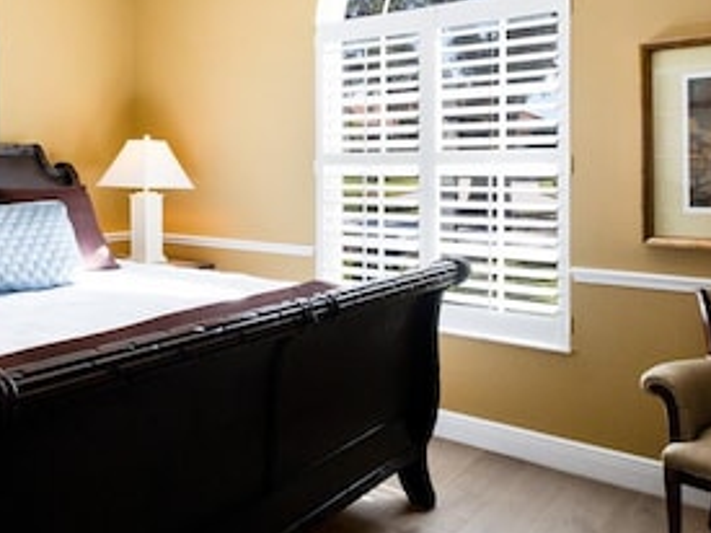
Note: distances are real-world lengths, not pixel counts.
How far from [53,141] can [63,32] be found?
2.22ft

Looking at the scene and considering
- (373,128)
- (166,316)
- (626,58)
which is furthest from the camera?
(373,128)

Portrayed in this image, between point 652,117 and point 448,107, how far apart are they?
2.85 ft

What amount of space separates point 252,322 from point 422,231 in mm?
1986

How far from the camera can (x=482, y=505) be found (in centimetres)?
317

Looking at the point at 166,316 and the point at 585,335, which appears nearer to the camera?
the point at 166,316

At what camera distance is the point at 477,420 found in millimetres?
3741

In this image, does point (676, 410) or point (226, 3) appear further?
point (226, 3)

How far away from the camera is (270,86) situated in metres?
4.11

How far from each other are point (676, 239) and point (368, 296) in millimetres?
1431

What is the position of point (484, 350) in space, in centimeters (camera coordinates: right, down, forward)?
(56, 37, 370)

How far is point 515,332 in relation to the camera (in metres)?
3.61

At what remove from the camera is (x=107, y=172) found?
14.4ft

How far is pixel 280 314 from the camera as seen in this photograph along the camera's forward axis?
2.02m

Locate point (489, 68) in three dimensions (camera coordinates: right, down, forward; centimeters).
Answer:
(59, -93, 352)

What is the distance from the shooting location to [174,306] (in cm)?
255

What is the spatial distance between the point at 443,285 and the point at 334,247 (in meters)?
1.28

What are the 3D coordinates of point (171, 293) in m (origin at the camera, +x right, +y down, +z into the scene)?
(-0.72, 0.10, 2.81)

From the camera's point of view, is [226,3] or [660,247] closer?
[660,247]

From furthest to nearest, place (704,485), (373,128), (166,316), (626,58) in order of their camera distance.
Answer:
(373,128) → (626,58) → (704,485) → (166,316)

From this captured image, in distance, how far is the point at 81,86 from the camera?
4.28 m

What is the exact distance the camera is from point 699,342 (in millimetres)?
3247

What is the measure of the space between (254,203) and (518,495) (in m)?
2.00
